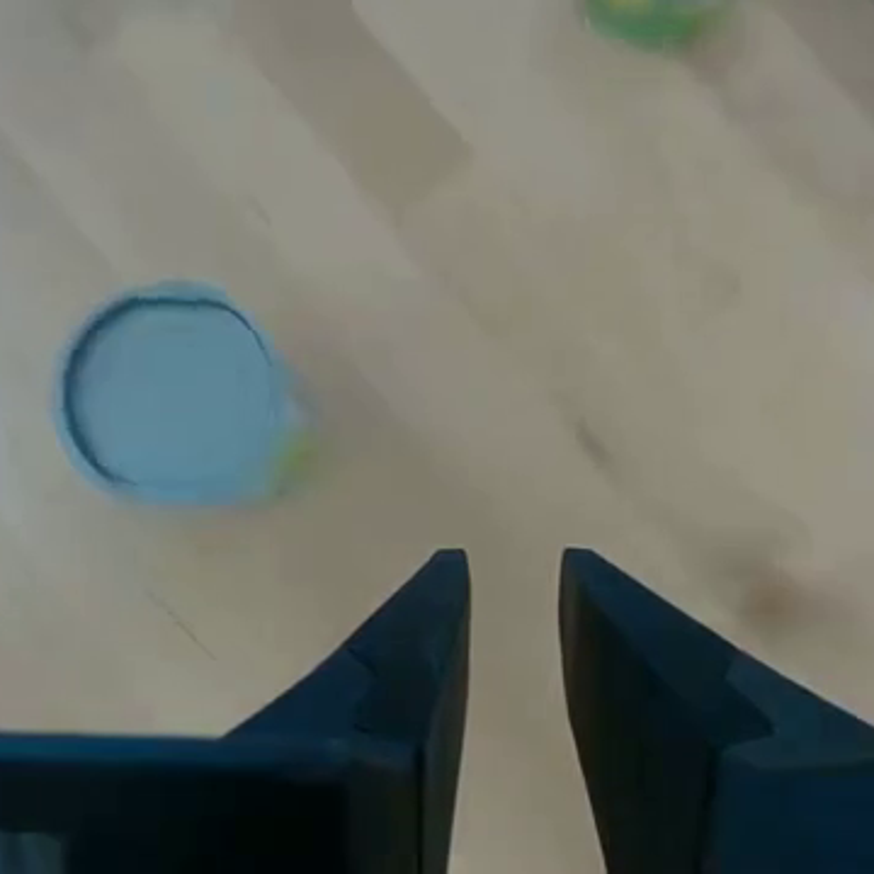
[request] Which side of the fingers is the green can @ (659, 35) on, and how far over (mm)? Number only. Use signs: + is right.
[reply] 80
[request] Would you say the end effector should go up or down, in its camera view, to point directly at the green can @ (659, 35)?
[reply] up
